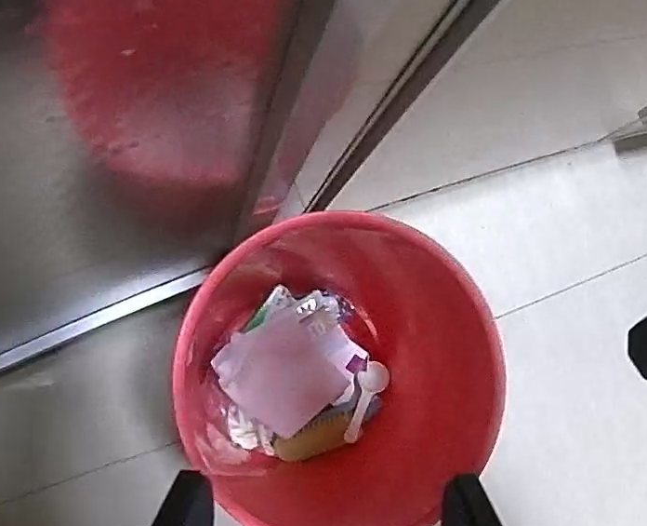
**Question:** What's the range from the camera to the pale tiled floor at (613, 455)?
**Answer:** Roughly 23.0 inches.

**Question:** What is the depth value of the small white plastic spoon at (368, 395)?
**Answer:** Roughly 18.4 inches.

**Question:** Could you check if the spot at (586, 355) is closer to the camera than 30 inches?
**Answer:** Yes.

**Question:** What's the range from the camera to the spot at (467, 351)?
**Answer:** Roughly 14.1 inches.

**Question:** The pale tiled floor at (613, 455) to the spot at (586, 355), how far?
**Answer:** Roughly 5.2 inches.

**Question:** Tell me the distance from the camera to the spot at (594, 69).
**Answer:** Roughly 11.7 inches.

